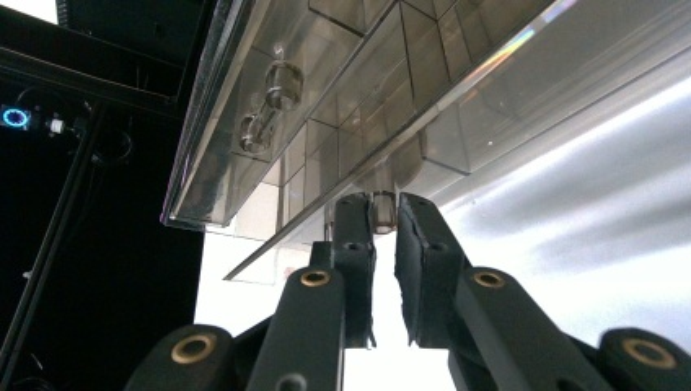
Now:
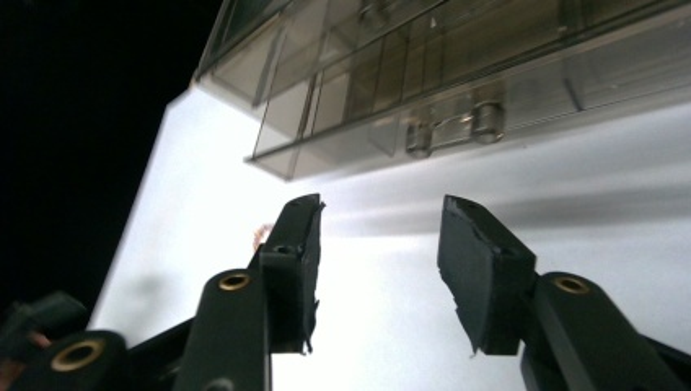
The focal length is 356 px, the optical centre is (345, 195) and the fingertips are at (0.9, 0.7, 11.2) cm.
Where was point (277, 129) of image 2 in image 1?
[257, 240]
